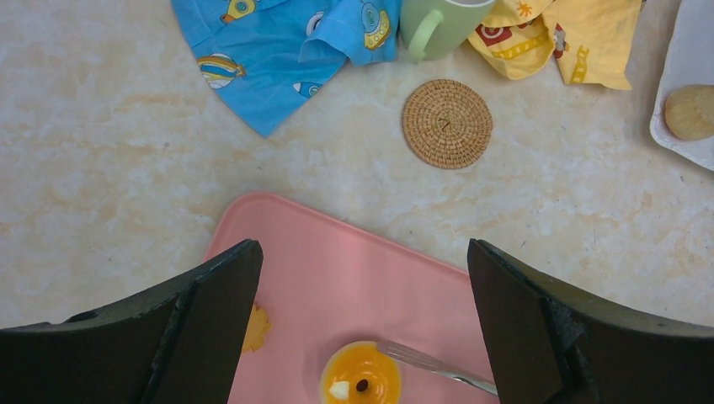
Given a maximum fingertip travel of 3 inches, is the pink tray seen at (350, 289) within reach of the gripper? -> no
From the camera's view, does the gripper sit left or right of the brown coaster seen at (447, 122)? -> left
In the photo, compared with the pink tray seen at (350, 289), is the orange round pastry down or up? -> down
Given the location of the orange round pastry seen at (360, 380), what camera-frame translation (left/right, up/down, forward/back) would bring the pale green mug seen at (437, 21) to it? Measure in inches. Use signs: + is right and up and forward. -> [-2.6, -11.8, -0.4]
If someone slid the pale green mug over to the brown coaster seen at (447, 122), would it travel up or down in the frame? -> down
